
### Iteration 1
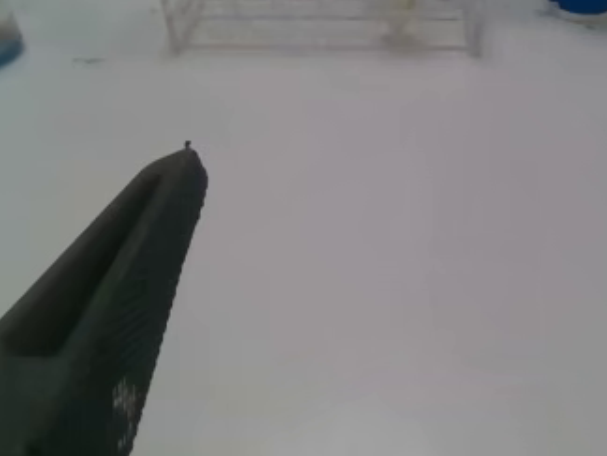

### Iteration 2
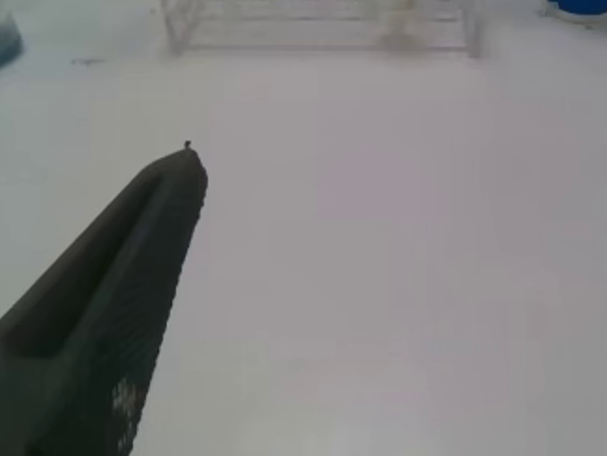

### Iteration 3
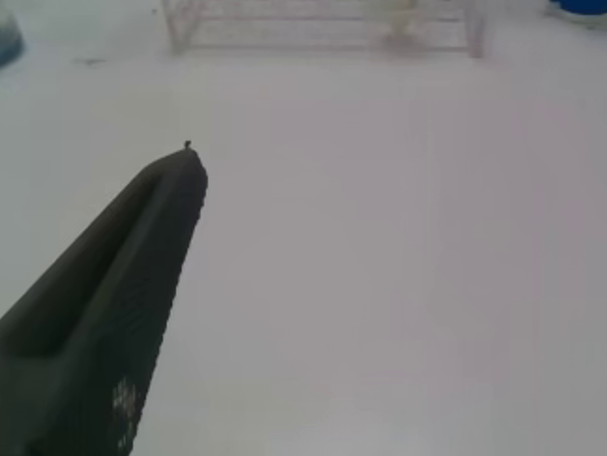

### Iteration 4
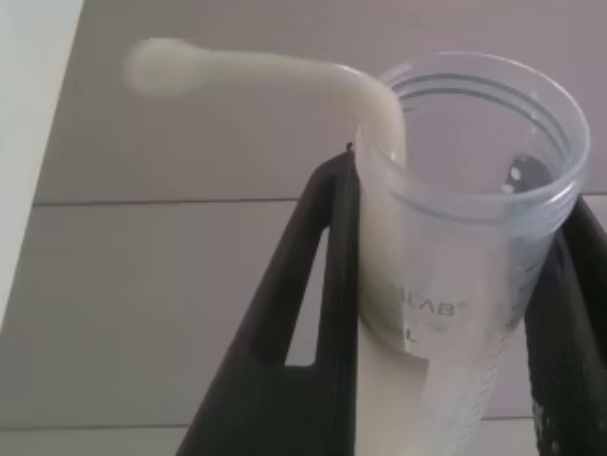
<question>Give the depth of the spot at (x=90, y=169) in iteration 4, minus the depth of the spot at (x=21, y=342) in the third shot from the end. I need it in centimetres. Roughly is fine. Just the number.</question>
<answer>109</answer>
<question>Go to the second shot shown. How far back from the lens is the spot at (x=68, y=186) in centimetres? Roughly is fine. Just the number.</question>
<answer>38</answer>
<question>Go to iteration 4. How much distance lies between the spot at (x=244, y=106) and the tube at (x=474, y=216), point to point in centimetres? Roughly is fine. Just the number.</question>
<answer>111</answer>
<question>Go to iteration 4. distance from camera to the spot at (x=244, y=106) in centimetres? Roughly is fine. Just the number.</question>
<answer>117</answer>
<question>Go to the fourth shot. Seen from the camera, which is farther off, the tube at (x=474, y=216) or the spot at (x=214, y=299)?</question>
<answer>spot at (x=214, y=299)</answer>
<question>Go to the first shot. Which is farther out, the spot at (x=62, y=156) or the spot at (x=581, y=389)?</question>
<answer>spot at (x=62, y=156)</answer>
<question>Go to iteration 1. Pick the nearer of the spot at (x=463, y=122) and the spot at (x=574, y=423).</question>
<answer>spot at (x=574, y=423)</answer>
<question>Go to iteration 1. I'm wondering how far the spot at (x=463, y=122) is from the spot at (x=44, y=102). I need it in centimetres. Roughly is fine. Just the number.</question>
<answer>29</answer>
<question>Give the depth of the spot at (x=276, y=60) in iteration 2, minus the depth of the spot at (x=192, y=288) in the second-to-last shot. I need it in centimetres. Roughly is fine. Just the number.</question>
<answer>15</answer>
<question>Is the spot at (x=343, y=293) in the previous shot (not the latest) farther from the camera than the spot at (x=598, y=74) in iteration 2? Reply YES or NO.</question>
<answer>NO</answer>
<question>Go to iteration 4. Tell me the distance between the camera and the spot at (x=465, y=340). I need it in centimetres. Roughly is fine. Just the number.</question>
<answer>11</answer>
